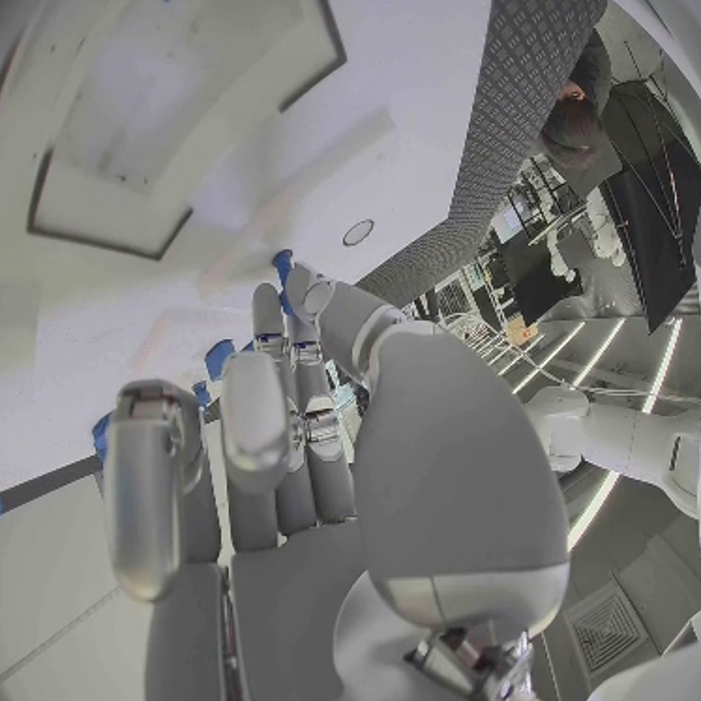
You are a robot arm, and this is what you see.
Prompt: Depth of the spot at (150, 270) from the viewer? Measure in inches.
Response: About 3.3 inches from the camera.

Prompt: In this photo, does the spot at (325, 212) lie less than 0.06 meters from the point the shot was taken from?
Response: no

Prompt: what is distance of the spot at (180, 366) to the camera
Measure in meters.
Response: It's 0.167 meters away.

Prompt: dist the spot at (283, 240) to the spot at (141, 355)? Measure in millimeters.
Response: They're about 101 millimeters apart.

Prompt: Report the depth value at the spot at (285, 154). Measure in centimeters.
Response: It's roughly 7.9 centimeters from the lens.

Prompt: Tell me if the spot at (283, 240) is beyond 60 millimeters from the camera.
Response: yes

